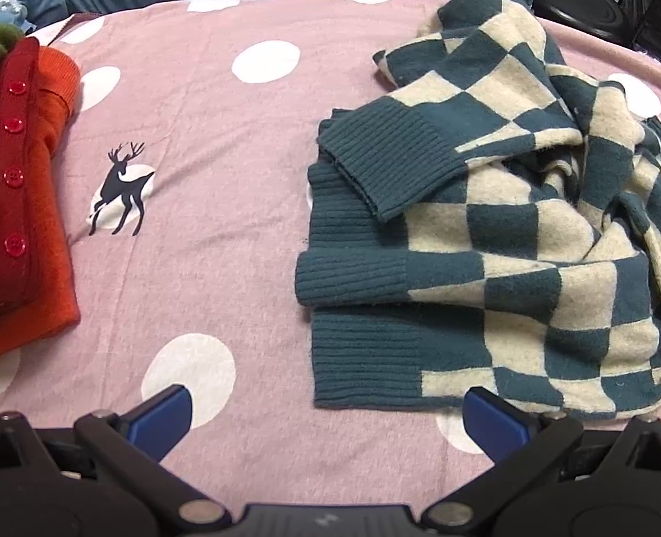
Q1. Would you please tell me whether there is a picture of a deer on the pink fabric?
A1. Yes, there is a dark deer printed on the pink fabric.

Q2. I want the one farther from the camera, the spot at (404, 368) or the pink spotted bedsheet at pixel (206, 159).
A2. The pink spotted bedsheet at pixel (206, 159).

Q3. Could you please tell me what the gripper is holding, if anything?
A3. The gripper is not holding anything.

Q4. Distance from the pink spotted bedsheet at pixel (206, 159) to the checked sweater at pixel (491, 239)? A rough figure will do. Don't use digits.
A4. Twenty-three centimetres.

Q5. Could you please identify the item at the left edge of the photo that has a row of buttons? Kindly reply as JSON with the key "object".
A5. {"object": "red and orange garment"}

